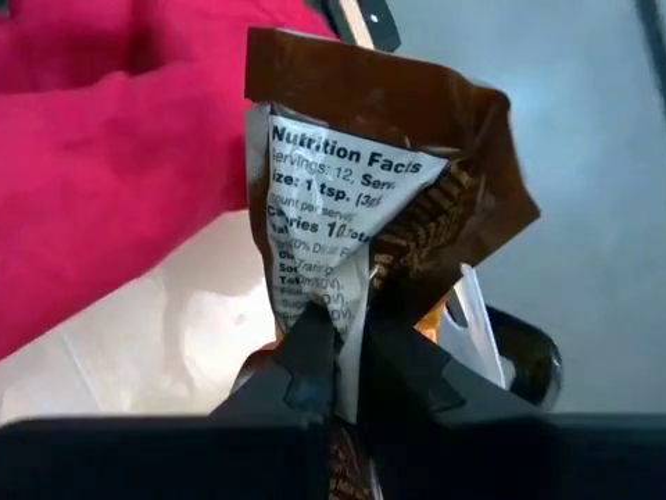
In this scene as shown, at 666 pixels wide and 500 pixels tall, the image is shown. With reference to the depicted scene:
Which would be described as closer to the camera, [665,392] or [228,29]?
[228,29]

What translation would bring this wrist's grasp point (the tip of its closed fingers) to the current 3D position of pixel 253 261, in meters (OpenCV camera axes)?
(-0.045, -0.012, 0.137)

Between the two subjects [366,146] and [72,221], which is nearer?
[366,146]

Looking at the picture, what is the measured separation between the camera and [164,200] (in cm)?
13.9

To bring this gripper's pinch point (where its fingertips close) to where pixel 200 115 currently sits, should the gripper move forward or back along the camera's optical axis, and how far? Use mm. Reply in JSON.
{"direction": "forward", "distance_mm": 32}

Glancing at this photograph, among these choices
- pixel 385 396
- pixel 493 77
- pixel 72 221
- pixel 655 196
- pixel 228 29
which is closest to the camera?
pixel 385 396

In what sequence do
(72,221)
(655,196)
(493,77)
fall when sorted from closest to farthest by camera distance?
(72,221) < (493,77) < (655,196)

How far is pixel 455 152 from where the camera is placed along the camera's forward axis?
0.271 feet

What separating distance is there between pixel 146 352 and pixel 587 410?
162.7 centimetres

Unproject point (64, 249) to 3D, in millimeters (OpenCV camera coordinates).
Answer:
(-81, 0, 129)

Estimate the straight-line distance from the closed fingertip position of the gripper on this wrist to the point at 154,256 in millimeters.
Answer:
69

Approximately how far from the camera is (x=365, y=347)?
8.9 cm

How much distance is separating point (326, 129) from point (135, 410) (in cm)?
21.7

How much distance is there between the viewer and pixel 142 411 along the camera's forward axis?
23.8 centimetres

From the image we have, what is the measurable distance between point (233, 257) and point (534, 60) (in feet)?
4.18

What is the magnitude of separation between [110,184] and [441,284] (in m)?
0.11

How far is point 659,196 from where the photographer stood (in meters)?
1.47

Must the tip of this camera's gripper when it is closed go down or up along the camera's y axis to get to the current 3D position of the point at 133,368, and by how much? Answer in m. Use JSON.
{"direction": "down", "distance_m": 0.045}

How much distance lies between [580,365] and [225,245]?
152.2cm

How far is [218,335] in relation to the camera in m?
0.24

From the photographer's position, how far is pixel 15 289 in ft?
0.40

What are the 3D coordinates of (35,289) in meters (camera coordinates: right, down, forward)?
(-0.088, 0.012, 0.125)

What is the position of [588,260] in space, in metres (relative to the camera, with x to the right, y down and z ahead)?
(0.763, 0.031, 1.413)

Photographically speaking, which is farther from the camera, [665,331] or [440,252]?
[665,331]

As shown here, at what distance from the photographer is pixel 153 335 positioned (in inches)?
9.23

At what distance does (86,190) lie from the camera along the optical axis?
135 mm

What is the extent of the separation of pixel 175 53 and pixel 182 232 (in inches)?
2.44
